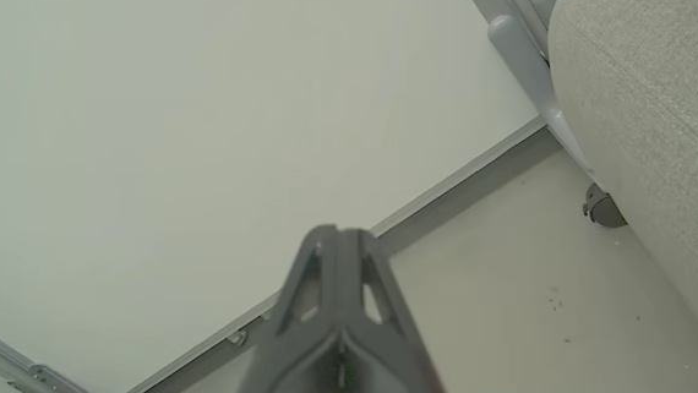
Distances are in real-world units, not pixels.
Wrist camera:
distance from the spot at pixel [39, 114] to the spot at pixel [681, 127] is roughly 77.8 centimetres
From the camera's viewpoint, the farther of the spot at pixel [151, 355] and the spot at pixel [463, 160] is the spot at pixel [151, 355].
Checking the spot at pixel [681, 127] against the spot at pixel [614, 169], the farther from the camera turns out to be the spot at pixel [614, 169].
